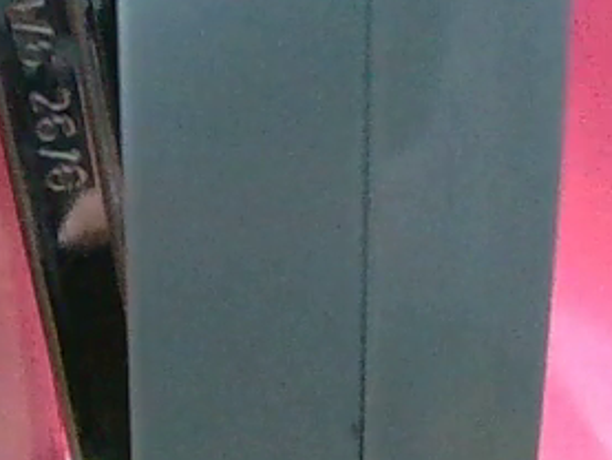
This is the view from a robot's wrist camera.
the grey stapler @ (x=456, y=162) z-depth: 0.05 m.
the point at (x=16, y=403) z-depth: 0.07 m.
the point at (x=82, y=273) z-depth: 0.07 m.
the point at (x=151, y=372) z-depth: 0.05 m.
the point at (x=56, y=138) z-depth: 0.06 m.
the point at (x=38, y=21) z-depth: 0.06 m.
